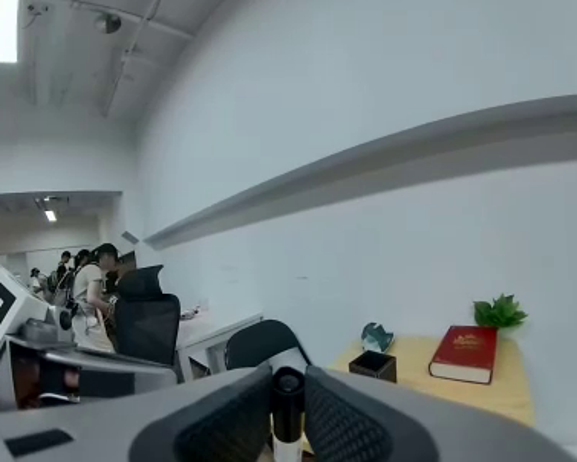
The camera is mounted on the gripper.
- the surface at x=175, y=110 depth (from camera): 1.87m
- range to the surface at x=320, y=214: 1.11m
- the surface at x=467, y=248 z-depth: 0.70m
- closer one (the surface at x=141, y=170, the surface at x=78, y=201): The surface at x=141, y=170
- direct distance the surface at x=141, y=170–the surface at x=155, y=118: 0.70m
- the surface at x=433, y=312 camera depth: 0.77m
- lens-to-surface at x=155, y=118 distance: 2.26m
